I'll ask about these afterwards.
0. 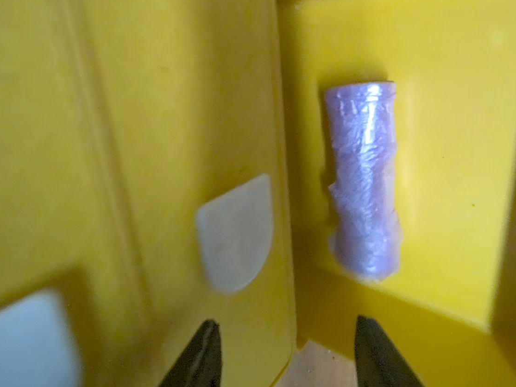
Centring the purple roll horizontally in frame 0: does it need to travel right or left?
left

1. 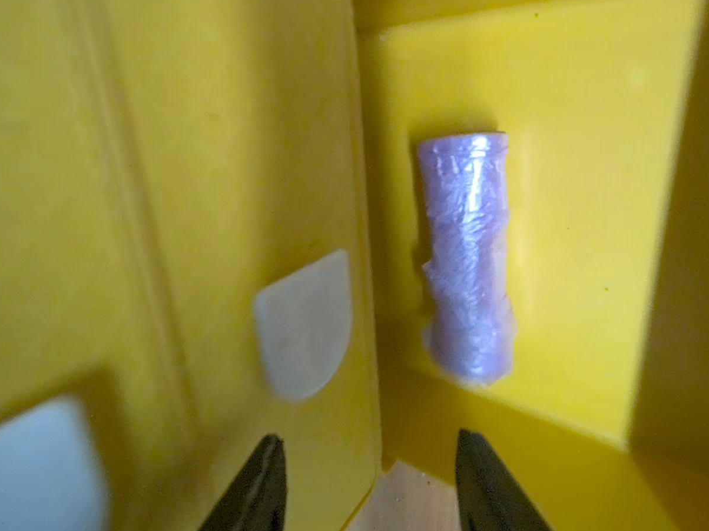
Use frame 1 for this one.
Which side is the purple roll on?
right

